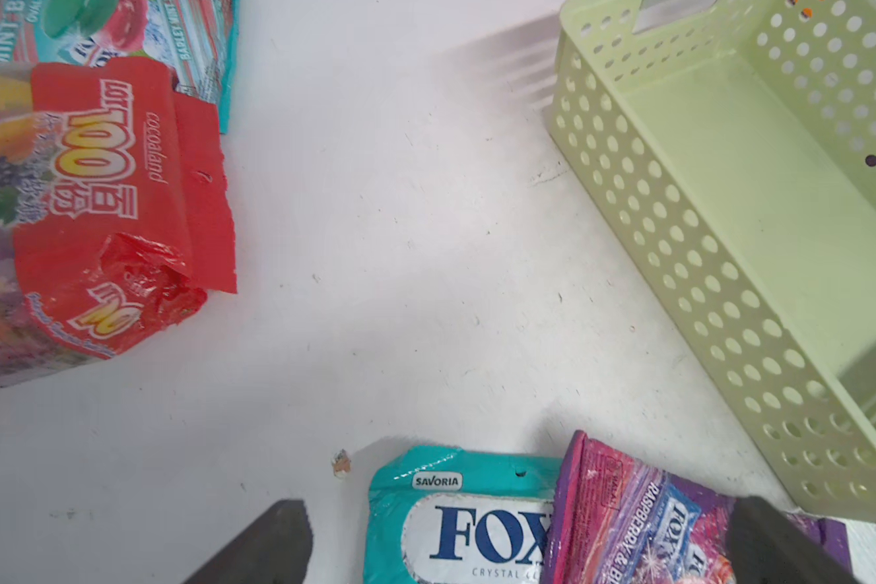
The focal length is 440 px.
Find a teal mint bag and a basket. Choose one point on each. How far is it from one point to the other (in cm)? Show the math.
Teal mint bag: at (461, 508), depth ≈ 21.1 cm
Basket: at (857, 244), depth ≈ 31.0 cm
Offset across the image ≈ 29.5 cm
Depth offset = 31.0 - 21.1 = 9.9 cm
Total distance = sqrt(offset across the image^2 + depth offset^2) = sqrt(29.5^2 + 9.9^2) = 31.1 cm
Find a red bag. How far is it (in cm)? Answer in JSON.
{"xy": [30, 227], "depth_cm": 19.0}
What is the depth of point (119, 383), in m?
0.227
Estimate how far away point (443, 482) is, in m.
0.219
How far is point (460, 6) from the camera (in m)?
0.368
